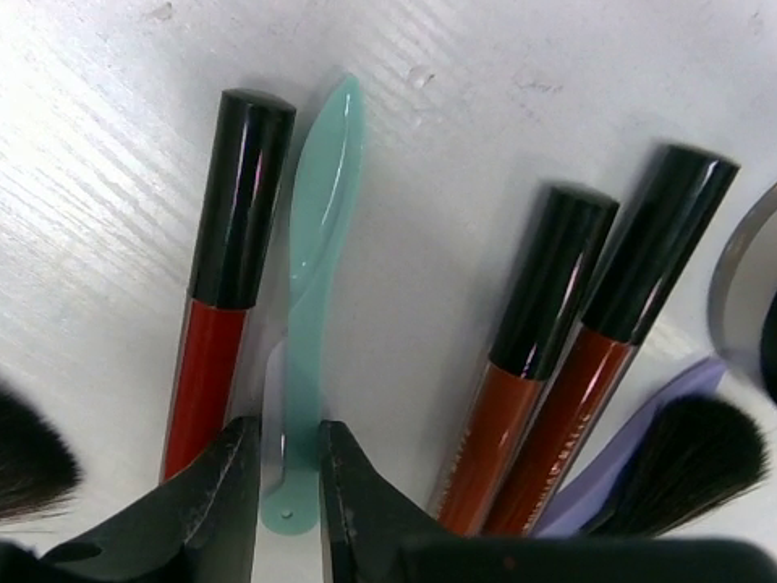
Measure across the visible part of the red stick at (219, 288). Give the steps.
True size: about 1.3 cm
Endpoints: (190, 283), (256, 295)
Apparent size = sqrt((256 - 190)^2 + (295 - 283)^2) = 67 px
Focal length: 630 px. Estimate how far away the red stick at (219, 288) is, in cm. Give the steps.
Distance from the camera = focal length * true size / apparent size = 630 * 1.3 / 67 = 12.2 cm
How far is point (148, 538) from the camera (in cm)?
7.7
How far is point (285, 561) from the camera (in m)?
0.17
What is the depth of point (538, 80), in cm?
11.4
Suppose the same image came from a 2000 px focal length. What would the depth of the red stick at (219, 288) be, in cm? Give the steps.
Distance from the camera = focal length * true size / apparent size = 2000 * 1.3 / 67 = 38.8 cm
